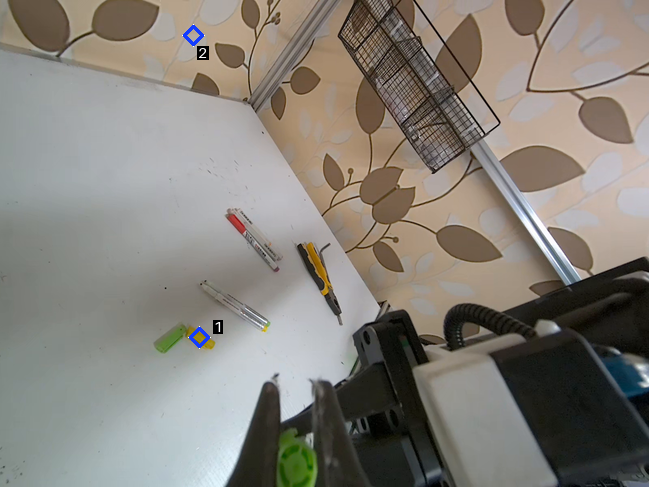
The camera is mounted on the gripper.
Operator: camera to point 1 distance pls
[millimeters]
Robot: 354 mm.
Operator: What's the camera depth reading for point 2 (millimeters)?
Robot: 554 mm.
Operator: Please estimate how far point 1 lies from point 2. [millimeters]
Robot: 583 mm.
